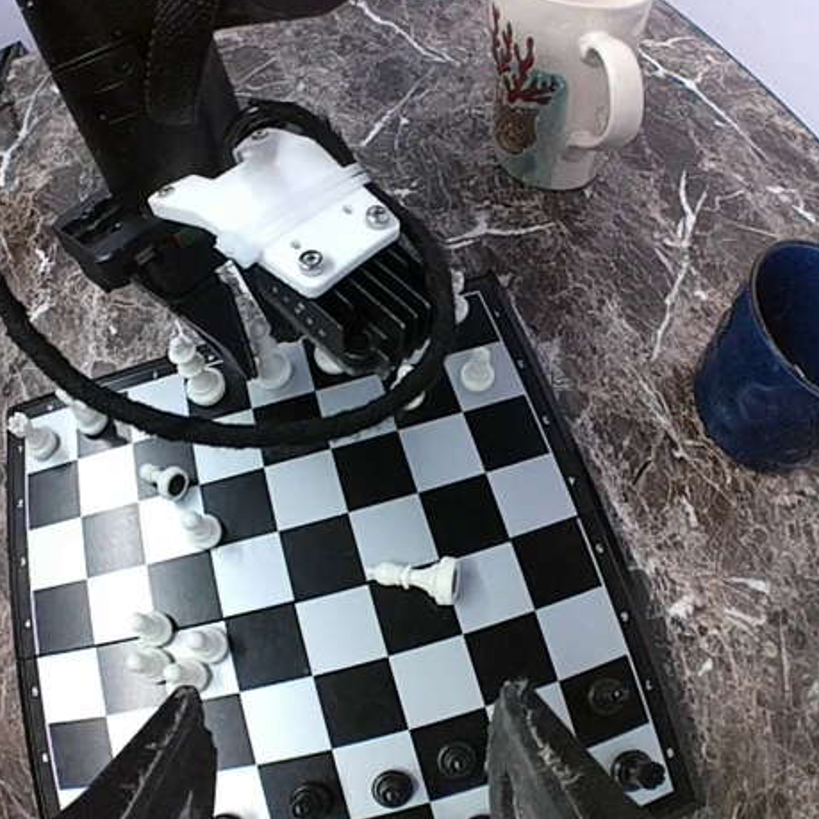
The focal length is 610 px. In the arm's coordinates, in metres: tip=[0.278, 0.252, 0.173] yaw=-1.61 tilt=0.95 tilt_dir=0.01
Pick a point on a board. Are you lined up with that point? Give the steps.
Board: pixel (348, 680)
Going straight down, the gripper lands at: (381, 714)
Error right in the picture ≈ -0.013 m
Error up in the picture ≈ 0.014 m
Picture right, in the arm's axes = (cos(yaw), sin(yaw)) = (cos(-1.61), sin(-1.61)) = (-0.039, -0.999)
Picture up, in the arm's axes = (-sin(yaw), cos(yaw)) = (0.999, -0.039)
Move = error right × picture right + error up × picture up = -0.013 × (-0.039, -0.999) + 0.014 × (0.999, -0.039) = (0.014, 0.012) m
New position = tip + move = (0.278, 0.252) + (0.014, 0.012) = (0.292, 0.264) m
Distance to move = √(0.014² + 0.012²) = 0.018 m
Lined up (within 0.02 m)? 0.018 < 0.02, so yes
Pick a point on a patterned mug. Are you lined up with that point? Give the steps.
Patterned mug: pixel (566, 31)
Going straight down, the gripper lands at: (381, 714)
Error right in the picture ≈ 0.107 m
Error up in the picture ≈ 0.288 m
Picture right, in the arm's axes = (cos(yaw), sin(yaw)) = (cos(-1.61), sin(-1.61)) = (-0.039, -0.999)
Picture up, in the arm's axes = (-sin(yaw), cos(yaw)) = (0.999, -0.039)
Move = error right × picture right + error up × picture up = 0.107 × (-0.039, -0.999) + 0.288 × (0.999, -0.039) = (0.284, -0.118) m
New position = tip + move = (0.278, 0.252) + (0.284, -0.118) = (0.562, 0.134) m
Distance to move = √(0.284² + (-0.118)²) = 0.308 m
Lined up (within 0.02 m)? 0.308 ≥ 0.02, so no
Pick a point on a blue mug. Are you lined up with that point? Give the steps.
Blue mug: pixel (812, 298)
Going straight down, the gripper lands at: (381, 714)
Error right in the picture ≈ 0.223 m
Error up in the picture ≈ 0.163 m
Picture right, in the arm's axes = (cos(yaw), sin(yaw)) = (cos(-1.61), sin(-1.61)) = (-0.039, -0.999)
Picture up, in the arm's axes = (-sin(yaw), cos(yaw)) = (0.999, -0.039)
Move = error right × picture right + error up × picture up = 0.223 × (-0.039, -0.999) + 0.163 × (0.999, -0.039) = (0.154, -0.229) m
New position = tip + move = (0.278, 0.252) + (0.154, -0.229) = (0.432, 0.023) m
Distance to move = √(0.154² + (-0.229)²) = 0.276 m
Lined up (within 0.02 m)? 0.276 ≥ 0.02, so no
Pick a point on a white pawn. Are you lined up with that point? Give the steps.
White pawn: pixel (41, 441)
Going straight down, the gripper lands at: (381, 714)
Error right in the picture ≈ -0.170 m
Error up in the picture ≈ 0.122 m
Picture right, in the arm's axes = (cos(yaw), sin(yaw)) = (cos(-1.61), sin(-1.61)) = (-0.039, -0.999)
Picture up, in the arm's axes = (-sin(yaw), cos(yaw)) = (0.999, -0.039)
Move = error right × picture right + error up × picture up = -0.170 × (-0.039, -0.999) + 0.122 × (0.999, -0.039) = (0.129, 0.165) m
New position = tip + move = (0.278, 0.252) + (0.129, 0.165) = (0.407, 0.417) m
Distance to move = √(0.129² + 0.165²) = 0.209 m
Lined up (within 0.02 m)? 0.209 ≥ 0.02, so no
